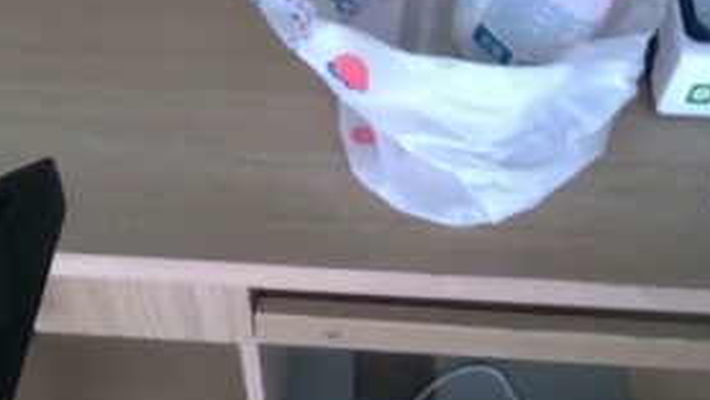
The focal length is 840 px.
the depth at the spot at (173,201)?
20.3 inches.

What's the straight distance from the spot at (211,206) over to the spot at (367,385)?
28.6 inches.

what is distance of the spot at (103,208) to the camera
20.0 inches.

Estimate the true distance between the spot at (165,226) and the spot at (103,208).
1.6 inches.

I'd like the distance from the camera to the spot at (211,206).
20.2 inches.

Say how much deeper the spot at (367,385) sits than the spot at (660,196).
25.3 inches.

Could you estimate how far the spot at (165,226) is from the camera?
19.8 inches.

